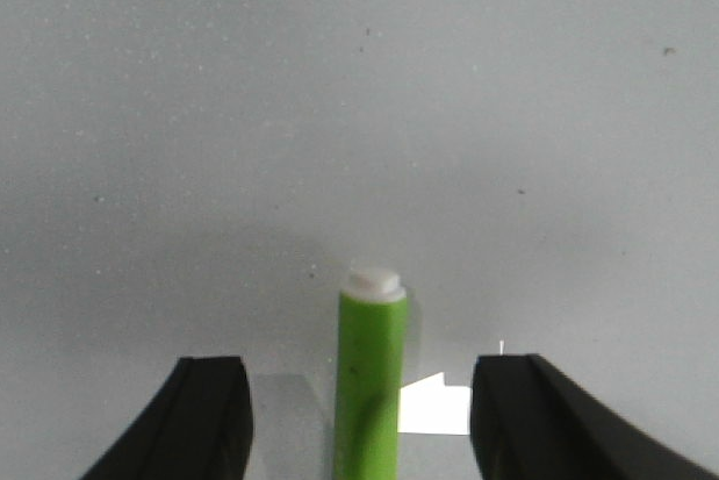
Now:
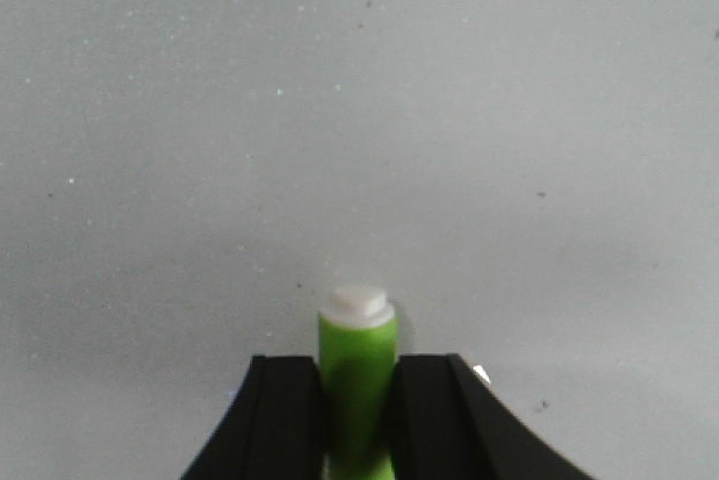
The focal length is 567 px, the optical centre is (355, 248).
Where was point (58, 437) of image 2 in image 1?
[82, 420]
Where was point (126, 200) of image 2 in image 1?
[150, 194]
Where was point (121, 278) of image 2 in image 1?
[144, 267]
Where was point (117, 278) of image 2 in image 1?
[141, 267]
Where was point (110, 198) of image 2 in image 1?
[136, 192]
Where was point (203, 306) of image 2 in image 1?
[221, 294]
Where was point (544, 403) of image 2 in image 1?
hidden
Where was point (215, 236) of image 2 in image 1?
[233, 228]
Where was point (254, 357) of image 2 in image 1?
on the gripper
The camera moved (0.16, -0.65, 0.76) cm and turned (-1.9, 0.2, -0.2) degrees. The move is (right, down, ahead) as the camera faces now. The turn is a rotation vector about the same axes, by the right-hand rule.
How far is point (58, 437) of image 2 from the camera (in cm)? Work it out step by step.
In image 1: (82, 420)
Lens distortion: small
Corrected for the turn = (82, 420) rotated by (1.9, -0.2, 0.2) degrees = (82, 399)
Disparity in y = 399 − 437 = -38 px
Pixels from centre = 399 − 248 = 151 px
Depth = (focal length × move down − pixels from centre × move ahead) / disparity = (567 × (-0.65) − 151 × 0.76) / (-38) = (-368.55 − 114.76) / (-38) = -483.31 / (-38) = 12.7 cm
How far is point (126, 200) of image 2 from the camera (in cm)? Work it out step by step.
In image 1: (150, 194)
Lens distortion: small
Corrected for the turn = (150, 194) rotated by (1.9, -0.2, 0.2) degrees = (147, 174)
Disparity in y = 174 − 200 = -26 px
Pixels from centre = 174 − 248 = -74 px
Depth = (focal length × move down − pixels from centre × move ahead) / disparity = (567 × (-0.65) − (-74) × 0.76) / (-26) = (-368.55 − (-56.24)) / (-26) = -312.31 / (-26) = 12.0 cm
